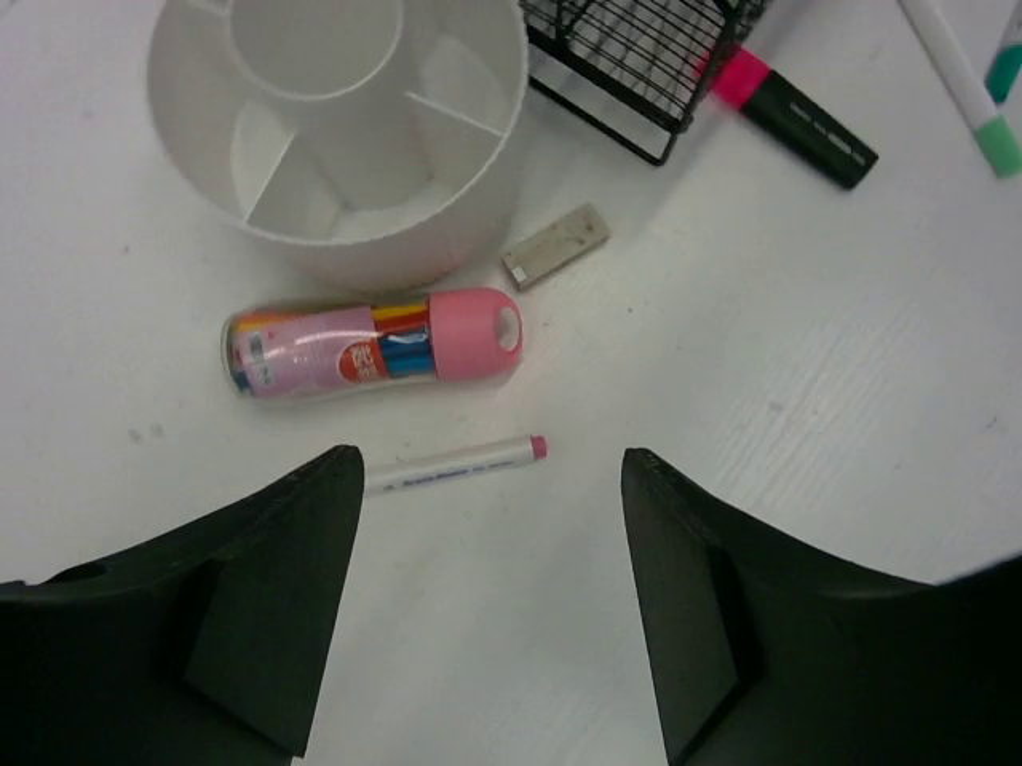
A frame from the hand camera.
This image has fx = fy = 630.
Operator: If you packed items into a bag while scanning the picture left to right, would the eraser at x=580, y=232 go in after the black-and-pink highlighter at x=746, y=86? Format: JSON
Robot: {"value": "no"}
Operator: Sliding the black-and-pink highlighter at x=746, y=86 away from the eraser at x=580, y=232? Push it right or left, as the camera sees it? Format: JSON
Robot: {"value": "right"}
